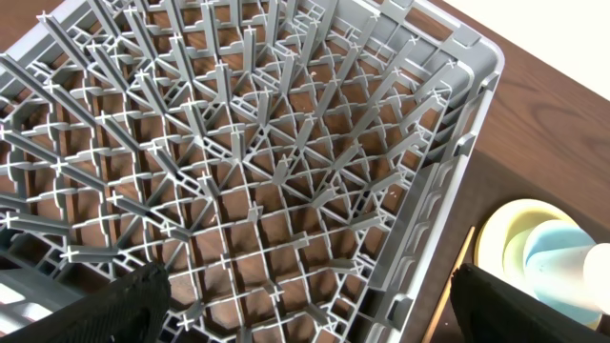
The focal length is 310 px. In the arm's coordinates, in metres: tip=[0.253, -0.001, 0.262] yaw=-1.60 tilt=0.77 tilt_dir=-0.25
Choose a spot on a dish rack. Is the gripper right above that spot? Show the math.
Dish rack: pixel (238, 133)
Going straight down, the gripper lands at: (256, 269)
Offset right in the picture ≈ -0.029 m
Offset up in the picture ≈ 0.123 m
Picture right, in the arm's axes = (cos(yaw), sin(yaw)) = (cos(-1.60), sin(-1.60)) = (-0.029, -1.000)
Picture up, in the arm's axes = (-sin(yaw), cos(yaw)) = (1.000, -0.029)
Move = offset right × picture right + offset up × picture up = -0.029 × (-0.029, -1.000) + 0.123 × (1.000, -0.029) = (0.124, 0.025) m
Target = tip + move = (0.253, -0.001) + (0.124, 0.025) = (0.377, 0.024) m
Distance to move = √(0.124² + 0.025²) = 0.126 m
Lined up (within 0.02 m)? 0.126 ≥ 0.02, so no
